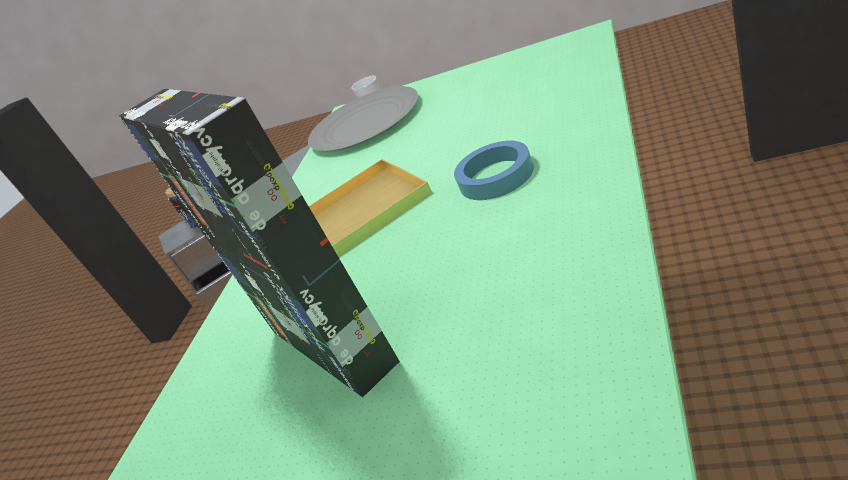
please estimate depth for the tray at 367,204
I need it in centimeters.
about 92.9 cm

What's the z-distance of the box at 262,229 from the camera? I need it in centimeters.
about 51.4 cm

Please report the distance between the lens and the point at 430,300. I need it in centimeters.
about 69.9 cm

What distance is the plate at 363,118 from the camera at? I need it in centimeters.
about 121.3 cm

